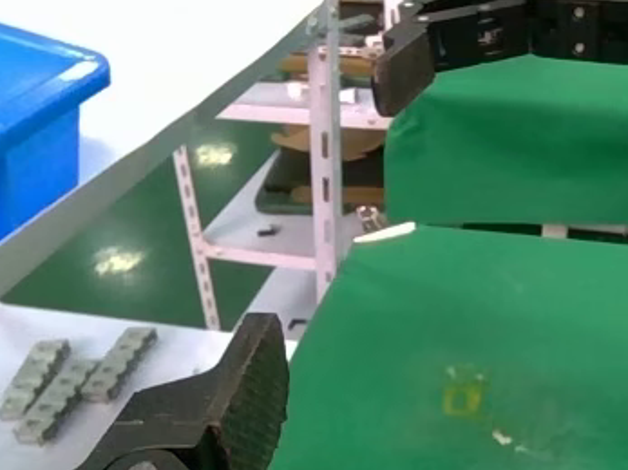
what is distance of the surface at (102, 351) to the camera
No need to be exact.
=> About 1029 mm
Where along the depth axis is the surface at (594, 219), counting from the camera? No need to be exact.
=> About 1376 mm
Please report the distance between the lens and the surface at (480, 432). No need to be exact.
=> About 640 mm
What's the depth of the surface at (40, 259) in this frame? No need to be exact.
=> About 403 mm
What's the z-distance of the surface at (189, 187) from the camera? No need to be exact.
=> About 1820 mm
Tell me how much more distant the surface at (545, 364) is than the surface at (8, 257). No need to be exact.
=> About 331 mm
